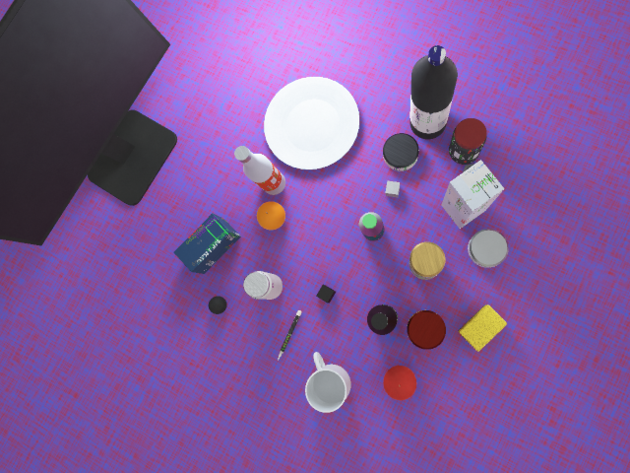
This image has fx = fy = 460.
<question>the depth at the jar @ <263, 285> in millimeters?</question>
<answer>998</answer>
<question>What's the 3D distance the jar @ <263, 285> to the box @ <207, 244> in millimeters?</question>
<answer>184</answer>
<question>How far is the spot at <486, 186> located from the spot at <301, 291> in millimeters?</question>
<answer>489</answer>
